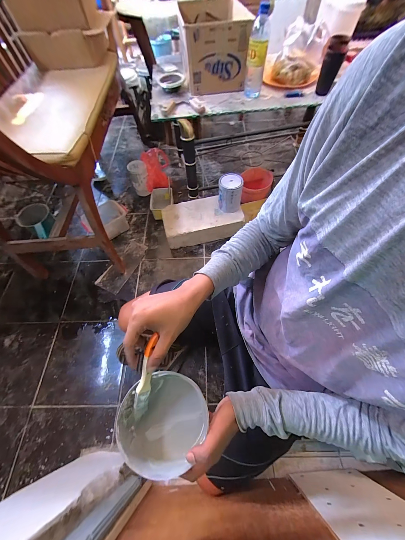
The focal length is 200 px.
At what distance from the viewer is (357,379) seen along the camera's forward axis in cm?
26.9

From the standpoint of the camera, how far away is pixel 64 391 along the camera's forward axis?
2.216 ft

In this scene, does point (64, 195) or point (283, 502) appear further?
point (64, 195)

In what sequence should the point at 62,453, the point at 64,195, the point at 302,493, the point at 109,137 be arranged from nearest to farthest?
the point at 302,493 < the point at 62,453 < the point at 64,195 < the point at 109,137

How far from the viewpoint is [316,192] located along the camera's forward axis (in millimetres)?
232

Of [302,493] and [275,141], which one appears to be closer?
[302,493]

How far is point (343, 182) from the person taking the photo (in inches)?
7.84

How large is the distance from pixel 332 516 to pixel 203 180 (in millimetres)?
1347

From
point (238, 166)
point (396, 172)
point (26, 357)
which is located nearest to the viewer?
point (396, 172)

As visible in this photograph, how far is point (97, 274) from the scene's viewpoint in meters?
0.939

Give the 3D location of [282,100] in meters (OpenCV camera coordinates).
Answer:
(0.289, -0.602, 0.769)

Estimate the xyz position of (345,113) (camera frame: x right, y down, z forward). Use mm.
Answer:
(125, -133, 183)

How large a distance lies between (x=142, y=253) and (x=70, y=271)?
34.0 centimetres

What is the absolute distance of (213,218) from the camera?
95.0 cm

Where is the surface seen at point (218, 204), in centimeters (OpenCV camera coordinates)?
(7.7, -29.6, 95.2)

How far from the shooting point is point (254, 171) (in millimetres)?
1065

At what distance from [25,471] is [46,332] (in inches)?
17.21

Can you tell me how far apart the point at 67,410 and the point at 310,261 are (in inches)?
34.44

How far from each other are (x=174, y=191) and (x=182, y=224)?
0.451 meters

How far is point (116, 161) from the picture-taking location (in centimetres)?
139.2

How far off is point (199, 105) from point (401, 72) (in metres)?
0.800

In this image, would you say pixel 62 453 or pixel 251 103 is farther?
pixel 251 103

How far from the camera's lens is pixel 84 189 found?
0.703 m
